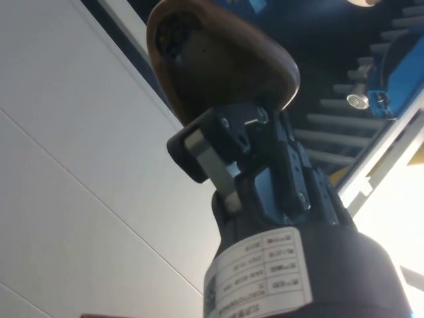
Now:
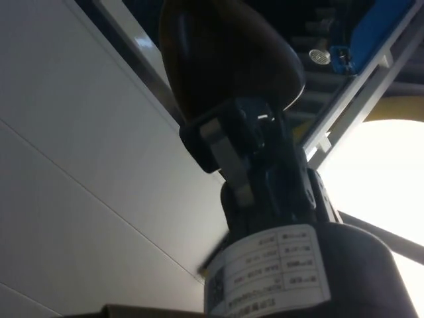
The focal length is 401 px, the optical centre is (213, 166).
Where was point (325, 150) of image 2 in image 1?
[366, 194]
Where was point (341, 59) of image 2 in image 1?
[379, 103]
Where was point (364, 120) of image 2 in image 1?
[408, 163]
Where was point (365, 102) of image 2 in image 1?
[407, 145]
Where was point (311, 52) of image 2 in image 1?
[348, 97]
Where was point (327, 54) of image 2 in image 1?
[365, 99]
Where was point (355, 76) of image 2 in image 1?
[394, 120]
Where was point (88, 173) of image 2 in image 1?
[128, 208]
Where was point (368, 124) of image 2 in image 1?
[412, 168]
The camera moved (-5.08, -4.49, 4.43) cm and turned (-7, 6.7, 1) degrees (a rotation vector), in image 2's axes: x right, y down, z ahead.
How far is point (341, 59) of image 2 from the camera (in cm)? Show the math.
Match in image 1: (379, 103)
Lens distortion: small
With the camera's turn undone = (379, 103) rotated by (7, -6.7, -1) degrees = (328, 53)
Parallax in x = 328 - 341 = -13 px
Pixels from centre = 328 - 213 = 115 px
Depth = (focal length * move right - pixels from centre * move ahead) / parallax = (401 * (-5.08) - 115 * 4.43) / (-13) = (-2037.08 - 509.45) / (-13) = -2546.53 / (-13) = 195.9 cm
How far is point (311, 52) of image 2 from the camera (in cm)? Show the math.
Match in image 1: (348, 97)
Lens distortion: small
With the camera's turn undone = (348, 97) rotated by (7, -6.7, -1) degrees = (299, 46)
Parallax in x = 299 - 311 = -12 px
Pixels from centre = 299 - 213 = 86 px
Depth = (focal length * move right - pixels from centre * move ahead) / parallax = (401 * (-5.08) - 86 * 4.43) / (-12) = (-2037.08 - 380.98) / (-12) = -2418.06 / (-12) = 201.5 cm
